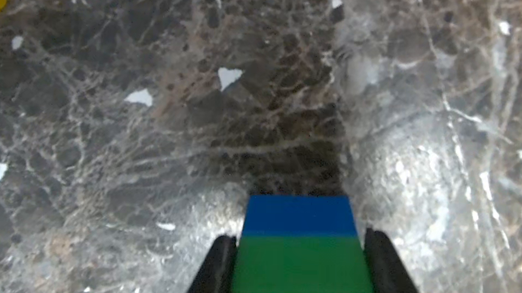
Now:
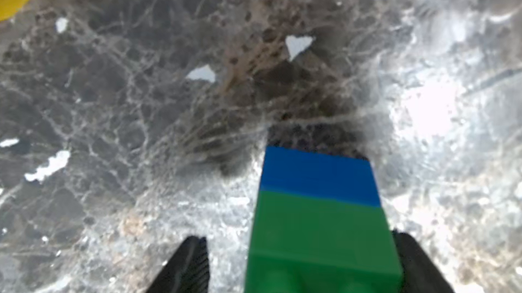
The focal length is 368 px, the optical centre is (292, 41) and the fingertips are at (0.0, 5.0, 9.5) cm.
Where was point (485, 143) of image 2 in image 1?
[398, 182]
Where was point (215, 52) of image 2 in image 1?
[154, 78]
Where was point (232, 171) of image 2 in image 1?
[161, 195]
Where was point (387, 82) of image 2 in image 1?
[308, 117]
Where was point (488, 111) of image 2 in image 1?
[399, 151]
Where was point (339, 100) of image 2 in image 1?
[264, 131]
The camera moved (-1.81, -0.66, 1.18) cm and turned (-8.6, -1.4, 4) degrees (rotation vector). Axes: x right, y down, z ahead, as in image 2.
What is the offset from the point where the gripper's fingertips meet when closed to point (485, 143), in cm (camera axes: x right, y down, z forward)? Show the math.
In image 1: (398, 182)
Lens distortion: small
Without the rotation = (398, 182) rotated by (8.6, 1.4, -4) degrees = (410, 115)
Disparity in x = 410 - 485 = -75 px
Pixels from centre = 410 - 292 = 118 px
Depth = (focal length * move right - pixels from centre * move ahead) / disparity = (368 * (-1.81) - 118 * 1.18) / (-75) = (-666.08 - 139.24) / (-75) = -805.32 / (-75) = 10.7 cm
Right of the camera: about 5.6 cm
Down from the camera: about 2.8 cm
Offset = (right, down, depth) - fingertips = (5.6, 2.8, 10.7) - (0.0, 5.0, 9.5) = (5.6, -2.2, 1.2) cm
Would the fingertips close on that exact spot? no
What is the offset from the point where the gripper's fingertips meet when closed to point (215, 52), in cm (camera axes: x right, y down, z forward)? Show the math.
In image 1: (154, 78)
Lens distortion: small
Without the rotation = (154, 78) rotated by (8.6, 1.4, -4) degrees = (166, 32)
Disparity in x = 166 - 215 = -49 px
Pixels from centre = 166 - 292 = -126 px
Depth = (focal length * move right - pixels from centre * move ahead) / disparity = (368 * (-1.81) - (-126) * 1.18) / (-49) = (-666.08 - (-148.68)) / (-49) = -517.4 / (-49) = 10.6 cm
Right of the camera = (x - centre x) * depth / focal length = (215 - 292) * 10.6 / 368 = -2.2 cm
Down from the camera = (y - centre y) * depth / focal length = (52 - 41) * 10.6 / 368 = 0.3 cm
Offset = (right, down, depth) - fingertips = (-2.2, 0.3, 10.6) - (0.0, 5.0, 9.5) = (-2.2, -4.7, 1.1) cm
Would the fingertips close on that exact spot? no
